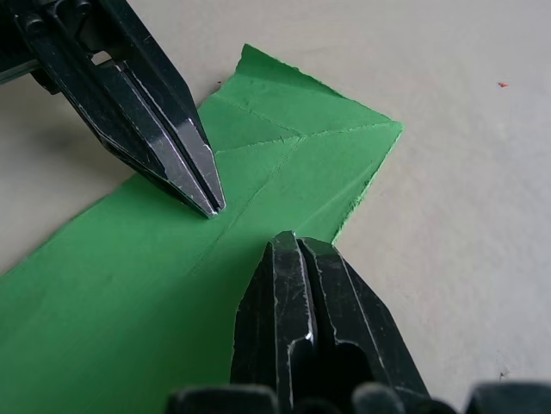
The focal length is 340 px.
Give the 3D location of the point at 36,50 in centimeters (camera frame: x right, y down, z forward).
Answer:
(-6.6, -4.3, 9.1)

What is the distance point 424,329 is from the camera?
0.303 feet

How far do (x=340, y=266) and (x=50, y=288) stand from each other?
8.5 cm

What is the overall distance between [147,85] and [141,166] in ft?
0.078

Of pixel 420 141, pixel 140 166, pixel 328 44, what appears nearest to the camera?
pixel 140 166

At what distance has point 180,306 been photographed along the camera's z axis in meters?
0.095

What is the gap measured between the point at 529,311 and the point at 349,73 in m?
0.109

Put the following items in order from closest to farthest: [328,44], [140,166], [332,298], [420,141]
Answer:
[332,298]
[140,166]
[420,141]
[328,44]

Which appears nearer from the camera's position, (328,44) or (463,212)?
(463,212)

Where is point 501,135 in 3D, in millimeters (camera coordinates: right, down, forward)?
(88, -27, 128)

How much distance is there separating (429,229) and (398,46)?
9.8 cm

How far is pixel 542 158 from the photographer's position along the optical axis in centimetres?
12.3

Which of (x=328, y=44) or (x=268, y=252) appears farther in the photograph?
(x=328, y=44)

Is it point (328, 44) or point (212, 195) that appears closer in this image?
point (212, 195)

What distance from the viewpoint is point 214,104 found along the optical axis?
0.446ft

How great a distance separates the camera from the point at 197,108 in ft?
0.462

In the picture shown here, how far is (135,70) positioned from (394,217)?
0.091m

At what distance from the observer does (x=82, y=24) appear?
10.1 cm

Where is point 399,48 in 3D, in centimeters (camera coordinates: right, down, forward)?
(5.8, -7.4, 15.7)

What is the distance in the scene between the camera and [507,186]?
0.383ft

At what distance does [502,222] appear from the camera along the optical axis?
109 mm

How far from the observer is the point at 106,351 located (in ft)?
0.297
